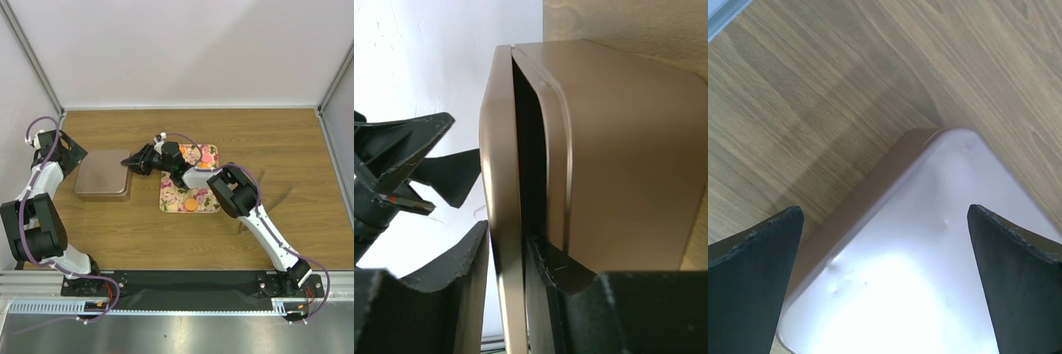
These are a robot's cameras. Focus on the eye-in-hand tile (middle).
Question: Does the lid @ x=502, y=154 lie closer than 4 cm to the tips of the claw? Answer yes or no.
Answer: No.

